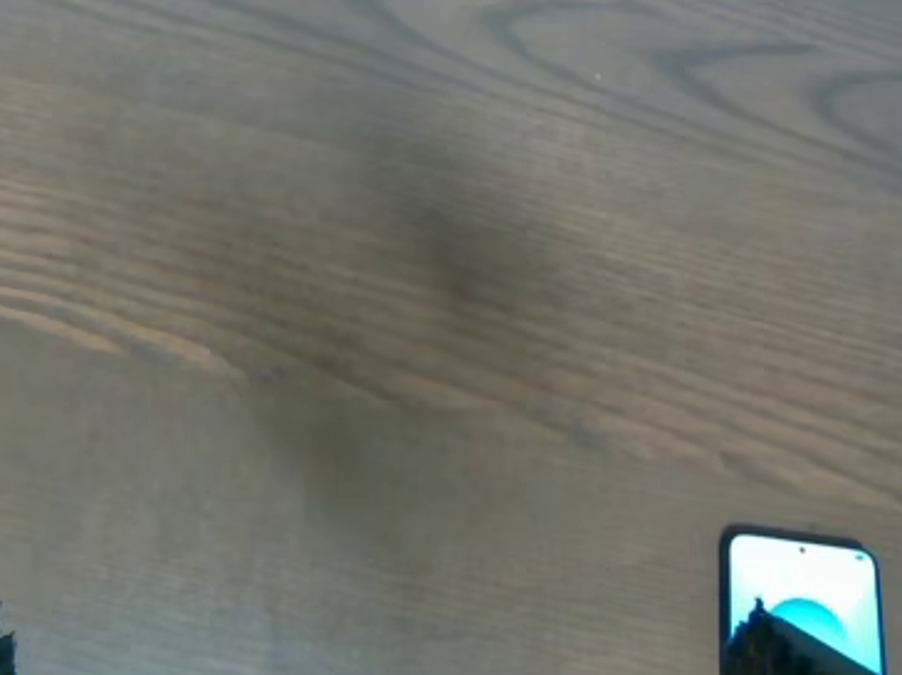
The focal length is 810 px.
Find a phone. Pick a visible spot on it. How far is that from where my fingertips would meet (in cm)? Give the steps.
Where the fingertips would meet: at (366, 656), depth ≈ 9.5 cm
Phone: at (799, 569), depth ≈ 38.0 cm
Forward = object depth − fingertip depth = 38.0 − 9.5 = 28.5 cm
Right of the fingertips ≈ 20.3 cm
Down from the fingertips ≈ 6.1 cm
Distance = √(forward² + right² + down²) = √(28.5² + 20.3² + 6.1²) = 35.5 cm
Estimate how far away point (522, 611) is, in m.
0.368
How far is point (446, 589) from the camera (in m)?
0.368
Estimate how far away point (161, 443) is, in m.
0.377
